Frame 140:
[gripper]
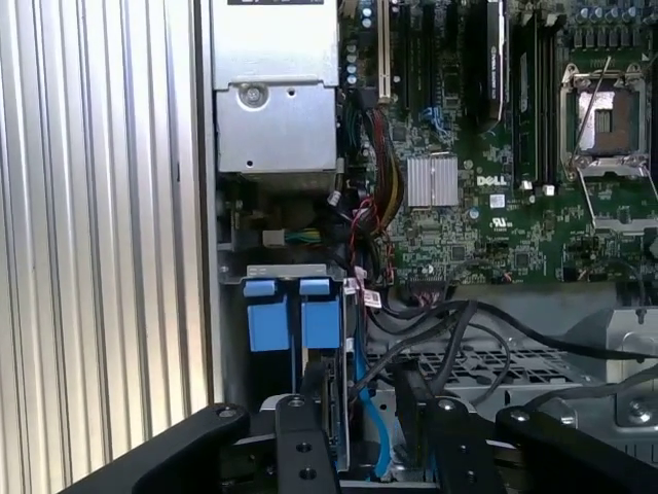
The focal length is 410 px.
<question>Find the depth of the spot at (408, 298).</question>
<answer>Estimated at 36.9cm.</answer>
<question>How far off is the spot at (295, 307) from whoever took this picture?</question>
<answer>23.7cm, roughly.</answer>
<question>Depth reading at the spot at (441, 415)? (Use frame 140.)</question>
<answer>It's 11.5cm away.</answer>
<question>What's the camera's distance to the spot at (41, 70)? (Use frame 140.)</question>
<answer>The depth is 36.5cm.</answer>
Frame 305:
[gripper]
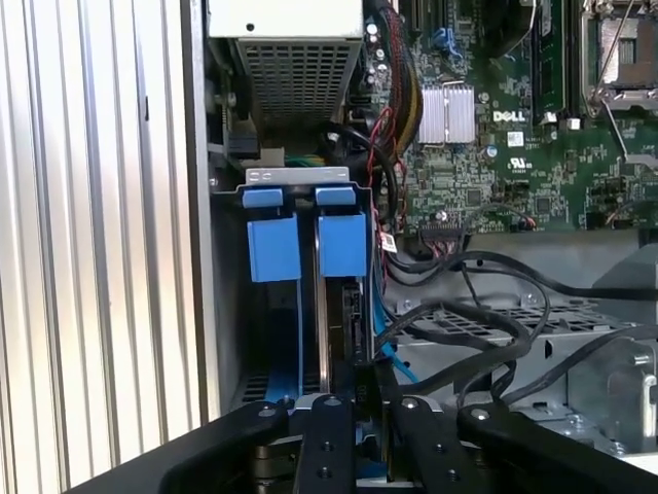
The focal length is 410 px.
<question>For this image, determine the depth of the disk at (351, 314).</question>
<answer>About 18.2cm from the camera.</answer>
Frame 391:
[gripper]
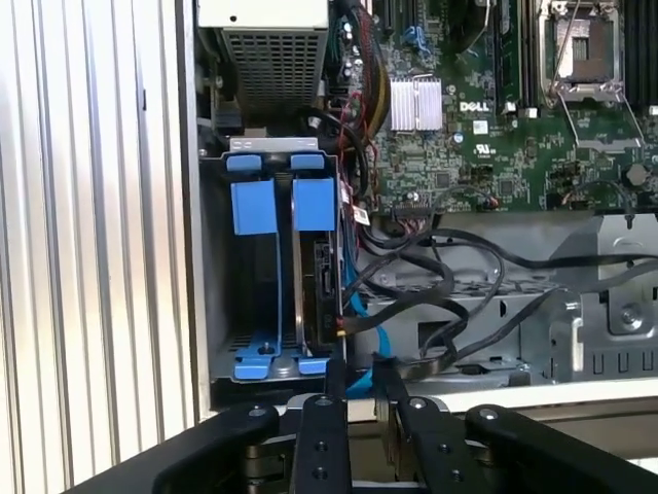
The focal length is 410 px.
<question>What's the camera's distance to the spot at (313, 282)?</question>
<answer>Approximately 21.3cm.</answer>
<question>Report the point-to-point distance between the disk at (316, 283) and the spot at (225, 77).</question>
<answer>About 12.5cm apart.</answer>
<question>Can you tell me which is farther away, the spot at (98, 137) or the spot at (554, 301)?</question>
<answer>It's the spot at (98, 137).</answer>
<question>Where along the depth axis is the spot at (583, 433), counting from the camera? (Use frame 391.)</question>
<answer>Approximately 21.1cm.</answer>
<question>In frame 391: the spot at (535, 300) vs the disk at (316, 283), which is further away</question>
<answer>The spot at (535, 300) sits farther back.</answer>
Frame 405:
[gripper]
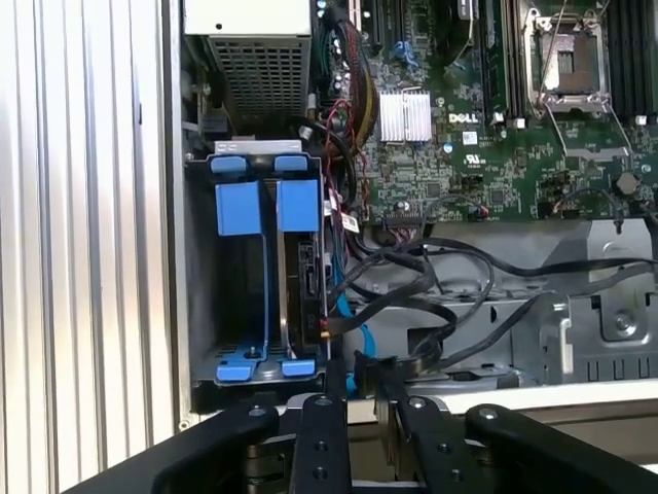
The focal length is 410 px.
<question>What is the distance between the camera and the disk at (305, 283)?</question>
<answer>The disk at (305, 283) sits about 21.2cm away.</answer>
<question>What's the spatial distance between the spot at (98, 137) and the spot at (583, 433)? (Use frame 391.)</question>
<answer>Around 39.8cm.</answer>
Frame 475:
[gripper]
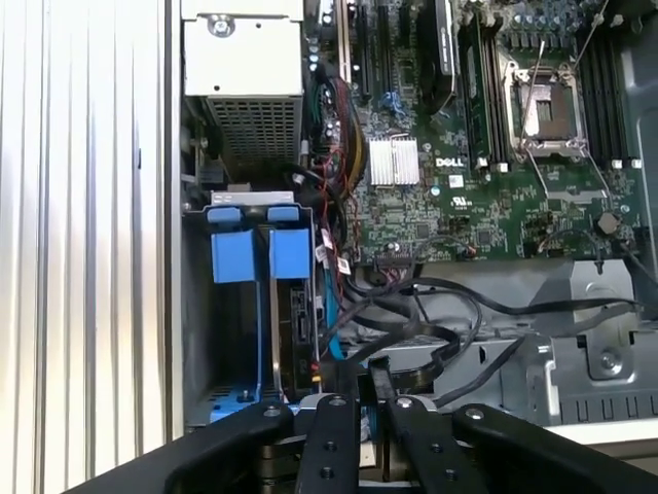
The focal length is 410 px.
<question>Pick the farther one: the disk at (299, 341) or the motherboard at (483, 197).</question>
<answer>The farther one is the motherboard.</answer>
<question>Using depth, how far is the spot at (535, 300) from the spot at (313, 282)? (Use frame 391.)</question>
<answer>approx 14.5cm</answer>
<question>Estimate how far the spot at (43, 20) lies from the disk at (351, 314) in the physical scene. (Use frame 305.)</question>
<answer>32.3cm</answer>
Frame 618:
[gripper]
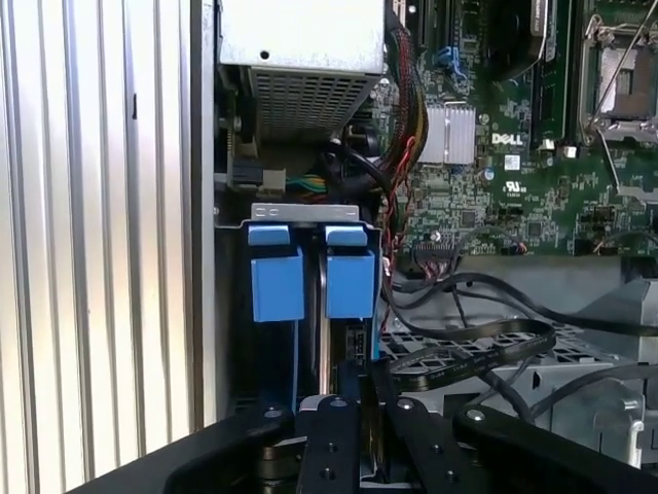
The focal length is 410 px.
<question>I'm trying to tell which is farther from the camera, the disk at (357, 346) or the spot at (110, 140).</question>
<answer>The spot at (110, 140) lies farther out.</answer>
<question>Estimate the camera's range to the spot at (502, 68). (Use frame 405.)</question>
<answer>Maybe 33.6cm.</answer>
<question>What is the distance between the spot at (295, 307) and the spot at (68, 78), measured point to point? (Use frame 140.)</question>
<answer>About 31.6cm apart.</answer>
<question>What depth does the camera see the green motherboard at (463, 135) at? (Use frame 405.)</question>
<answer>That's 35.7cm.</answer>
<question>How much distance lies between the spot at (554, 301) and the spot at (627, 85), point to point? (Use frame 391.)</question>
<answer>~25.4cm</answer>
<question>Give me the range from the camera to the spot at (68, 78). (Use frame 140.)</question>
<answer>The depth is 36.6cm.</answer>
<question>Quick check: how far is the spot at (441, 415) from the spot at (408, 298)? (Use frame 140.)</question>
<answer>Roughly 25.7cm in a straight line.</answer>
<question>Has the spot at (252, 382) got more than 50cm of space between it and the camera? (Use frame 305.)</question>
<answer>Nope</answer>
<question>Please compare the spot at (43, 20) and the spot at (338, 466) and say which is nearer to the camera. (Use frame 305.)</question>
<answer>The spot at (338, 466), it seems.</answer>
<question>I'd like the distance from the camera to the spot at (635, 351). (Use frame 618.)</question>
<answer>About 26.0cm.</answer>
